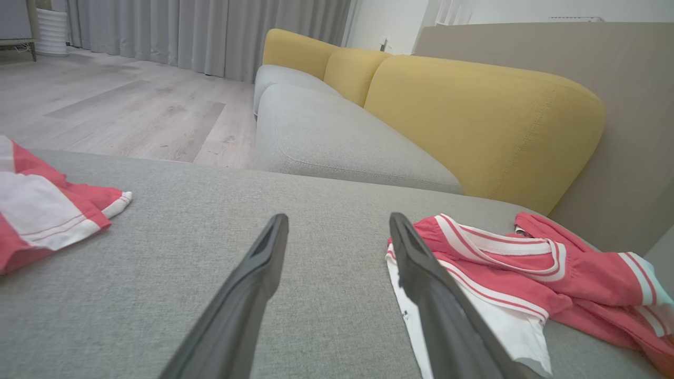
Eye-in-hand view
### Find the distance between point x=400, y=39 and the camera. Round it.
About 188 centimetres

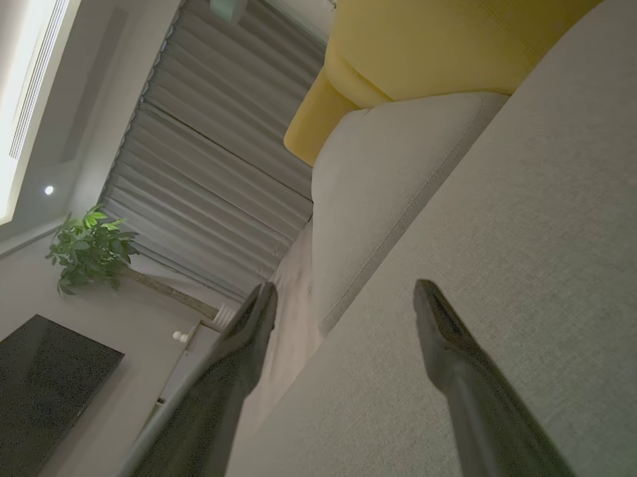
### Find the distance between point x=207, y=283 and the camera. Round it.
About 413 centimetres

